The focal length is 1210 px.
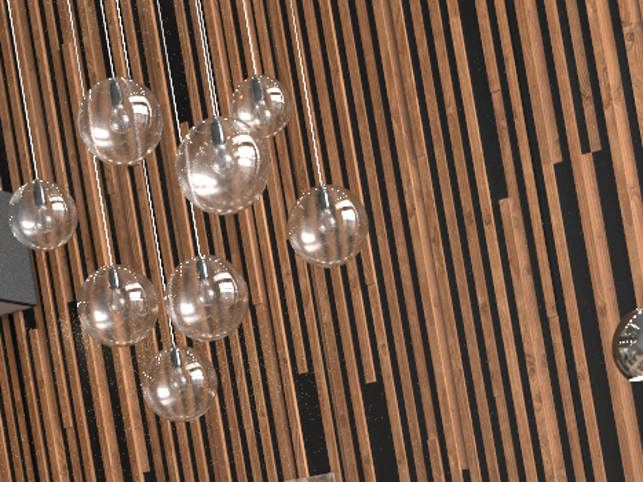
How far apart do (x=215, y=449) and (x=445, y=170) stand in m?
1.75

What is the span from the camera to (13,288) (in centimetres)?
639

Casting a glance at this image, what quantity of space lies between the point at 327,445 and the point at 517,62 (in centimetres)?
192

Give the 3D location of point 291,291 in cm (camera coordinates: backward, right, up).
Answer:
(-599, -15, -24)

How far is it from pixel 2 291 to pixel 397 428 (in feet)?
7.23

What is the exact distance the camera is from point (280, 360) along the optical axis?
5.95 m

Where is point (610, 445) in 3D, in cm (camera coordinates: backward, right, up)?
(-531, 127, -89)

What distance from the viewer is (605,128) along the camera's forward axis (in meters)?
5.55

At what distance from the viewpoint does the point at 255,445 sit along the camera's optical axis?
5951mm

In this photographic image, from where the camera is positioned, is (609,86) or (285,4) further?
(285,4)

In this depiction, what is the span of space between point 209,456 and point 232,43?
204 cm

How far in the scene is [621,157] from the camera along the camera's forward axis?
546 centimetres

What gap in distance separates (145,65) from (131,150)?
340cm

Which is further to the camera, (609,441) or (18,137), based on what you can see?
(18,137)

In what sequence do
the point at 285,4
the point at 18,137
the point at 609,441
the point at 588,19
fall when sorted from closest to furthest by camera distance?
the point at 609,441 < the point at 588,19 < the point at 285,4 < the point at 18,137

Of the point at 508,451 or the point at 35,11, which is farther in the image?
the point at 35,11

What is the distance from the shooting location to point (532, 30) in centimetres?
574

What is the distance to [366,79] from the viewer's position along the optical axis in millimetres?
6018

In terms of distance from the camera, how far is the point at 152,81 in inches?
255

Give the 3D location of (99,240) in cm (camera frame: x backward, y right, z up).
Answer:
(-643, -116, 1)

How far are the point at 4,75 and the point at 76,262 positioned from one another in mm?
1147

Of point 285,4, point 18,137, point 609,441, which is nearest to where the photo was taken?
point 609,441

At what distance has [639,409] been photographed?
529 cm
